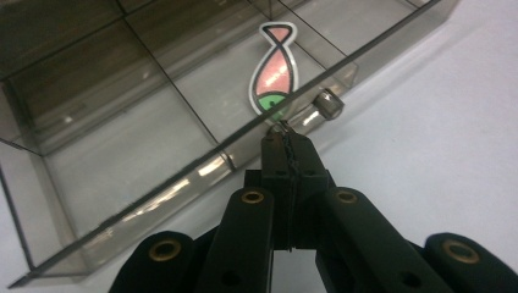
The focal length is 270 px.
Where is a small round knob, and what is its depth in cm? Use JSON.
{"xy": [329, 104], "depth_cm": 11.3}
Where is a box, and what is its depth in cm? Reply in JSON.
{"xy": [122, 147], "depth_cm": 13.3}
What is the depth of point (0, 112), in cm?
13.0
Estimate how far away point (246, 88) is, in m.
0.142
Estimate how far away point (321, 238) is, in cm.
7.3
